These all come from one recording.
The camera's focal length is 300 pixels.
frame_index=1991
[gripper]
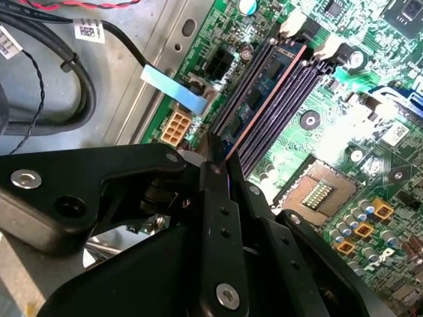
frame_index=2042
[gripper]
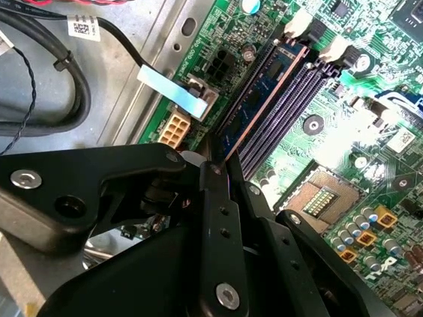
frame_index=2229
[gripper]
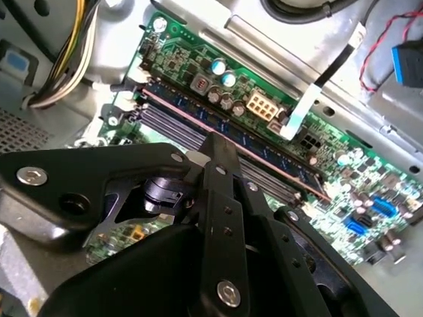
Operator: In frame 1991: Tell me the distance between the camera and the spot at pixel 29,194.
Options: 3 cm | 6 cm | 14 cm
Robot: 6 cm
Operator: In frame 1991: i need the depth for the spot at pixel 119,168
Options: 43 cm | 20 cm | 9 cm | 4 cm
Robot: 9 cm
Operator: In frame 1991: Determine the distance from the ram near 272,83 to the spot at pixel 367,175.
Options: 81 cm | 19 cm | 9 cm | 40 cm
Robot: 9 cm
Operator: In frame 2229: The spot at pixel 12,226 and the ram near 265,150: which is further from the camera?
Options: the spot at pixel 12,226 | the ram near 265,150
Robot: the ram near 265,150
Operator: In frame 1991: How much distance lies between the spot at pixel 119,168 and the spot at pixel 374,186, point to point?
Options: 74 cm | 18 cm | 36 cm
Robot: 18 cm
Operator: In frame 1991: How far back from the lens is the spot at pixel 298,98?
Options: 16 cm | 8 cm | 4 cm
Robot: 16 cm
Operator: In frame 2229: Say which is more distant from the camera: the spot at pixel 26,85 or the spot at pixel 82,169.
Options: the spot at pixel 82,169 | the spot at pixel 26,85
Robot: the spot at pixel 26,85
